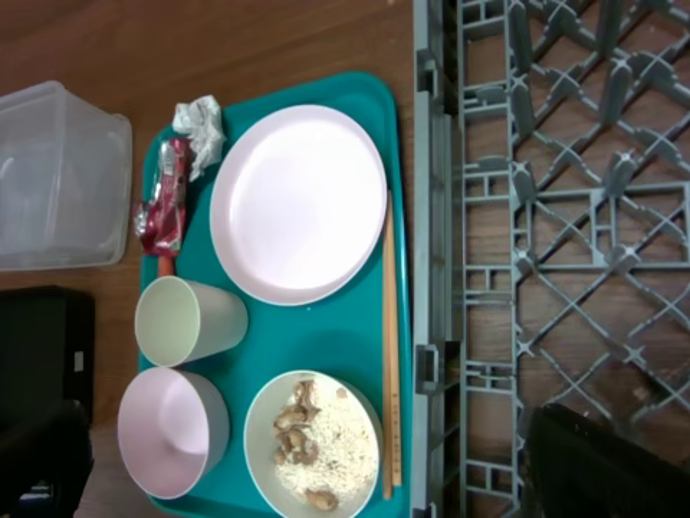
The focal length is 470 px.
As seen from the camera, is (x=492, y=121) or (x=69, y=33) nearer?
(x=492, y=121)

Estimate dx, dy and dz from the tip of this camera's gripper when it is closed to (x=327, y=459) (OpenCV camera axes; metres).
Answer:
(-0.008, 0.134, 0.296)

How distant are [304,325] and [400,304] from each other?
9.7cm

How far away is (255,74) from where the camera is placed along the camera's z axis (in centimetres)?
49.5

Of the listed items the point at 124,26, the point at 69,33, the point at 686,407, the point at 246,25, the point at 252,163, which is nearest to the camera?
the point at 686,407

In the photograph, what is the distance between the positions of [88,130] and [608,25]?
1.636 feet

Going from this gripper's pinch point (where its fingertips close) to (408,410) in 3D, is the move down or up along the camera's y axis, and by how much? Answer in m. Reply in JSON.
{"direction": "down", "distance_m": 0.087}

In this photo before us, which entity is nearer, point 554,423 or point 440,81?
point 554,423

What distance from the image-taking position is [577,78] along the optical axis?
35.1cm

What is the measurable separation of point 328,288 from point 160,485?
0.833ft

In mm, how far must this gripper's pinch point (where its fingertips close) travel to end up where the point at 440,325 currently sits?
231

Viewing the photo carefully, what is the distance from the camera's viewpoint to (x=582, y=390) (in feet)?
1.084

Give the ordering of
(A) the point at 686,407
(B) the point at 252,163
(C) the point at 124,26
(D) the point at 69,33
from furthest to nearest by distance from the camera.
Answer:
(D) the point at 69,33 → (C) the point at 124,26 → (B) the point at 252,163 → (A) the point at 686,407

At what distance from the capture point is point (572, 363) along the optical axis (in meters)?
0.338

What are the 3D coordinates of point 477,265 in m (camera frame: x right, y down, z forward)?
(0.100, 0.005, 0.362)

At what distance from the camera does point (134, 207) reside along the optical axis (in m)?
0.552

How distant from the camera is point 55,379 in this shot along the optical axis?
580 mm

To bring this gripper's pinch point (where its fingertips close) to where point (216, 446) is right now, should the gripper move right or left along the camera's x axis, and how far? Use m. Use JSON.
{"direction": "left", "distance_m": 0.112}

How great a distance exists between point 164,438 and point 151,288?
0.185m

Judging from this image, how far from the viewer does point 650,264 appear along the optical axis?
12.64 inches

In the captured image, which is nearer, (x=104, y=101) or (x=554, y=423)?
(x=554, y=423)

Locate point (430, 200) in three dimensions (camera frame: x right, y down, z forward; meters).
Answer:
(0.053, -0.037, 0.300)

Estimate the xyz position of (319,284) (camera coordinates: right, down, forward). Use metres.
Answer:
(-0.024, 0.023, 0.427)

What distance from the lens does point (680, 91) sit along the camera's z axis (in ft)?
1.055

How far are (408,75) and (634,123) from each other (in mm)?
180

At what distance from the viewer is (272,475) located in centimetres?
39.8

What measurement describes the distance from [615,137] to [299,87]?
0.270 m
